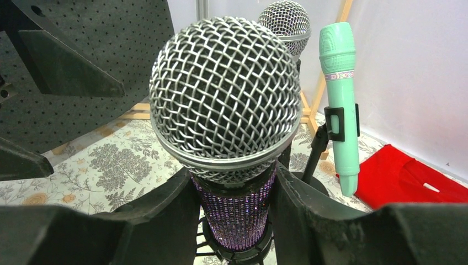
**The mint-green microphone @ (336, 49) and the purple microphone @ (226, 109): distance?**
11.0 inches

**What distance is the purple microphone @ (226, 109) from the camera at?**
2.8 inches

**How long is the mint-green microphone @ (336, 49) at its longest point?**
9.1 inches

